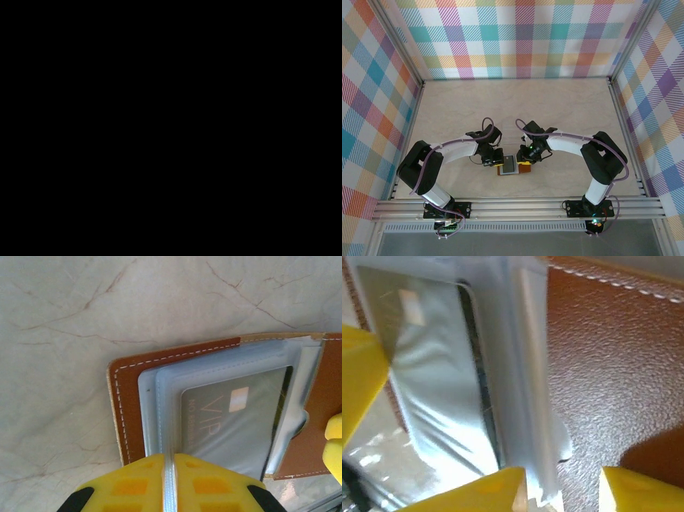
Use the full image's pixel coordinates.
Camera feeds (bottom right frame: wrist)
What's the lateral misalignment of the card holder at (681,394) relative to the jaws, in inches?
Right by 1.0 in.
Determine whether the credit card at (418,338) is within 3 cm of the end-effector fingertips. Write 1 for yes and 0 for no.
0
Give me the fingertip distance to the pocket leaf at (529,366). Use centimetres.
3.2 cm.
